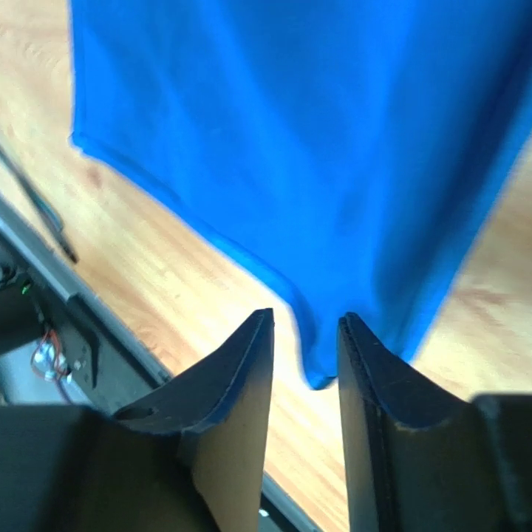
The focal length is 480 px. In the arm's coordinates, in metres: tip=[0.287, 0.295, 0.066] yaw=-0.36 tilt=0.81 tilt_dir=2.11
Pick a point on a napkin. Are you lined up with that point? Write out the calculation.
Napkin: pixel (318, 360)
Where the gripper would land if lowered straight down: (379, 272)
Error right in the picture: about -0.036 m
Error up in the picture: about -0.060 m
Picture right, in the arm's axes = (cos(yaw), sin(yaw)) = (cos(-0.36), sin(-0.36)) = (0.936, -0.352)
Picture up, in the arm's axes = (-sin(yaw), cos(yaw)) = (0.352, 0.936)
Move = error right * picture right + error up * picture up = -0.036 * (0.936, -0.352) + (-0.060) * (0.352, 0.936) = (-0.055, -0.043) m
New position = tip + move = (0.287, 0.295) + (-0.055, -0.043) = (0.232, 0.252) m
Length of the move = sqrt((-0.055)^2 + (-0.043)^2) = 0.070 m
Lined up (within 0.02 m)? 0.070 >= 0.02, so no
